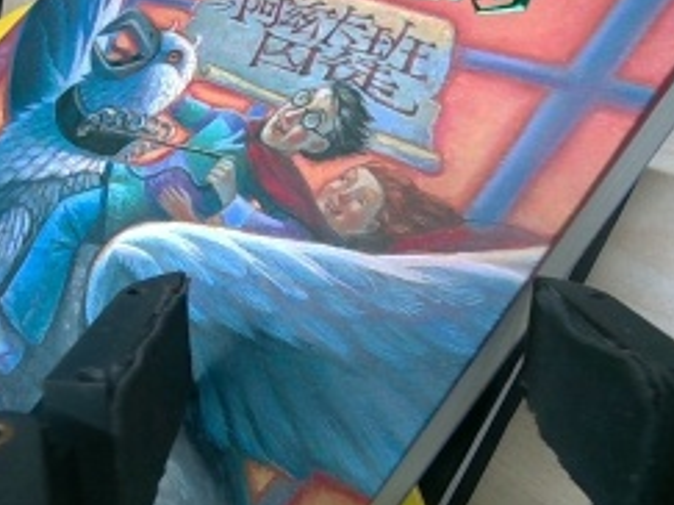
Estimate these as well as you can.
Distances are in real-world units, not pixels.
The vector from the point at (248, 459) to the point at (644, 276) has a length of 12.2cm.
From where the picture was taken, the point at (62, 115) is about 14.0cm away.
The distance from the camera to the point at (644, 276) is 16.1cm.
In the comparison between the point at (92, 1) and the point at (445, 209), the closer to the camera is the point at (445, 209).
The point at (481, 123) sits 9.7cm from the camera.
